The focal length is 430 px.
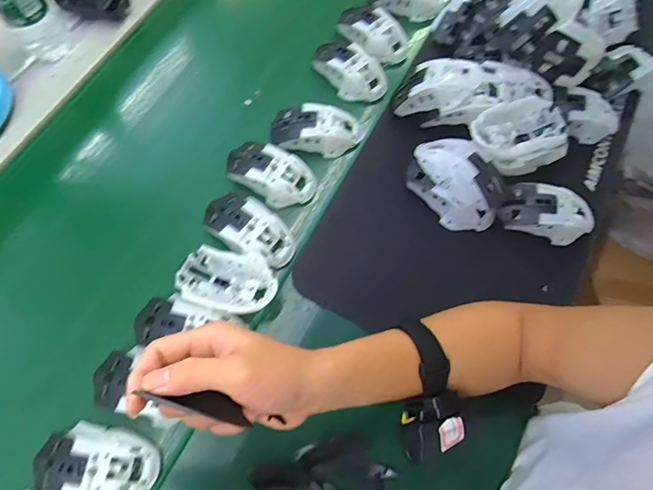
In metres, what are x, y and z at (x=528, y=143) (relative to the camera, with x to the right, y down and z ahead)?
(0.246, -0.123, 0.525)

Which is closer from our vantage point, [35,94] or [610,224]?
[35,94]

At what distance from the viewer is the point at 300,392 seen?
28.6cm

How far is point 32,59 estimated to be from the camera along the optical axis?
625 mm

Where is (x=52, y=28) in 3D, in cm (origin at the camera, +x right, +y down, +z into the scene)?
(-39.4, -31.1, 62.0)

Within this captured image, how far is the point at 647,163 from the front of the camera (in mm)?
681

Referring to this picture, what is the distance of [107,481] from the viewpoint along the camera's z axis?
0.400 meters

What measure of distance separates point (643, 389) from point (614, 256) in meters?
0.737

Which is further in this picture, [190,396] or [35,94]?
[35,94]

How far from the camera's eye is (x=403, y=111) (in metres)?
0.553

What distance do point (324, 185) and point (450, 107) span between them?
18.2 cm

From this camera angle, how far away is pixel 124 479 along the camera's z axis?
0.413 metres

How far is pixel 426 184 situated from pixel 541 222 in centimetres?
13.8

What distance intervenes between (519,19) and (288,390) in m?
0.520

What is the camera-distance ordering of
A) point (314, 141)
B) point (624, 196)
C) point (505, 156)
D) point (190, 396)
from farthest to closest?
point (624, 196) > point (314, 141) > point (505, 156) > point (190, 396)

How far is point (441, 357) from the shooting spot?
0.355 metres

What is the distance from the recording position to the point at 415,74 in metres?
0.539

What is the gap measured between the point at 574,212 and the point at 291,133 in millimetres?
352

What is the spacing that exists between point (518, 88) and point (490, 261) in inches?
8.40

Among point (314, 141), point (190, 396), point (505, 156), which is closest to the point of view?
point (190, 396)

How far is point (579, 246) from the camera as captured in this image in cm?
53.1

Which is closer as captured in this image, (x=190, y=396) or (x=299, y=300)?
(x=190, y=396)

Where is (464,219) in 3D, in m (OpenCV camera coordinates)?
(0.161, -0.030, 0.506)
